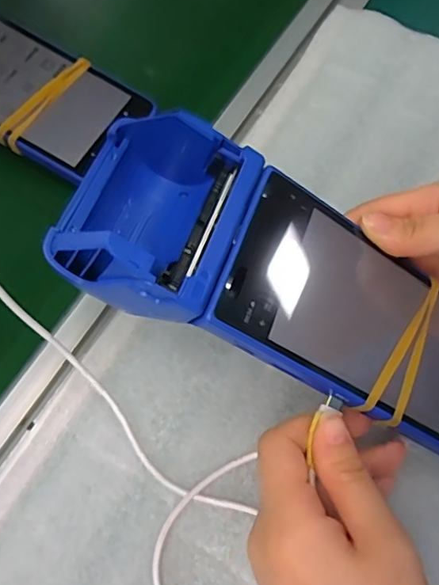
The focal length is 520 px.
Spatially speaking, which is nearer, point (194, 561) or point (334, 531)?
point (334, 531)

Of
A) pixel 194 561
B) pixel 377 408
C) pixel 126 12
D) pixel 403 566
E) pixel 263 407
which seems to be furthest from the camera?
pixel 126 12

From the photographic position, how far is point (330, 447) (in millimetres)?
212

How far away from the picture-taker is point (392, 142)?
35.5cm

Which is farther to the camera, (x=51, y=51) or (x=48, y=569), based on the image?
(x=51, y=51)

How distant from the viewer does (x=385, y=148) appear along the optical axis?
0.353 meters

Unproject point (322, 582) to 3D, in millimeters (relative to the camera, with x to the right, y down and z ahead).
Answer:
(36, 102, 178)

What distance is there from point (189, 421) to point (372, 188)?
0.191 metres

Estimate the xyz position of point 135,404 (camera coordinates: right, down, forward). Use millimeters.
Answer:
(-46, 62, 289)

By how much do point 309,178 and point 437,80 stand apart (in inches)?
4.85

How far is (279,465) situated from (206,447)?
0.278 ft

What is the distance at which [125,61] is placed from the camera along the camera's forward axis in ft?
7.192

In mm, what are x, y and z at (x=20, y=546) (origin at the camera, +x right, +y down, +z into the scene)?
(-100, 129, 266)

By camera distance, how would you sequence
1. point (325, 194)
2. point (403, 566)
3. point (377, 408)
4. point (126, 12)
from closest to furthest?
point (403, 566) → point (377, 408) → point (325, 194) → point (126, 12)

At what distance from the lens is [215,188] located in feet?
0.769

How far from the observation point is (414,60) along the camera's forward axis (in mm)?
376

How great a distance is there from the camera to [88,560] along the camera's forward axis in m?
0.263

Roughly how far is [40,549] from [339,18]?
0.404m

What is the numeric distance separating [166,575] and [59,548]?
0.183ft

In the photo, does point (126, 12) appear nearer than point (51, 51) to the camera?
No

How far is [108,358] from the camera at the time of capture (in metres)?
0.304

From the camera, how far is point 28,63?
371mm

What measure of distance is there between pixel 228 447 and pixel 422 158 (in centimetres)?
23.0
